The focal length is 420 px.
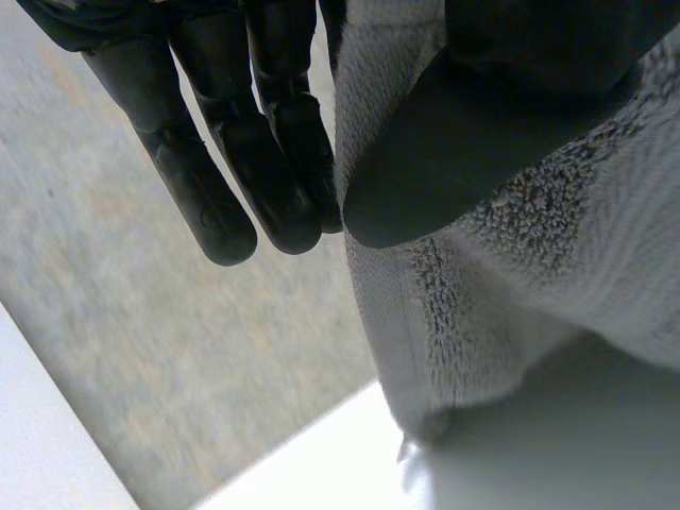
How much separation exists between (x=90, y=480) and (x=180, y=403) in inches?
5.05

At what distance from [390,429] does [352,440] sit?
0.054 metres

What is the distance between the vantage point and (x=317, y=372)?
60.0cm

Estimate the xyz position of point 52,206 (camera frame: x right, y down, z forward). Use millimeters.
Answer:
(-390, -70, 560)

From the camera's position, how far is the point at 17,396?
469mm

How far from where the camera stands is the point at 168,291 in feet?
1.892

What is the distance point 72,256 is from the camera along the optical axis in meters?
0.561

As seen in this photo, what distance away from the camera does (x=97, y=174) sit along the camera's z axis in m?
0.569

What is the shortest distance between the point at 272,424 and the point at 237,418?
50 millimetres

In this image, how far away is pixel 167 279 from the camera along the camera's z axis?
0.577 meters

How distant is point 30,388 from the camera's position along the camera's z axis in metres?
0.494

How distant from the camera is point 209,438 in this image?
57.5 cm

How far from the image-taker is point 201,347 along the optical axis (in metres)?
0.579

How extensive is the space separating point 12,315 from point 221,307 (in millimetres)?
270

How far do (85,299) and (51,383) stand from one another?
11.2cm

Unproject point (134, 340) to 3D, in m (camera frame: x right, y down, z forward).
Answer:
(-0.283, 0.112, 0.568)

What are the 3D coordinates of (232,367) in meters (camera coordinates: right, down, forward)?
(-0.153, 0.152, 0.584)

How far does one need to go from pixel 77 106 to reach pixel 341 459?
22.63 inches
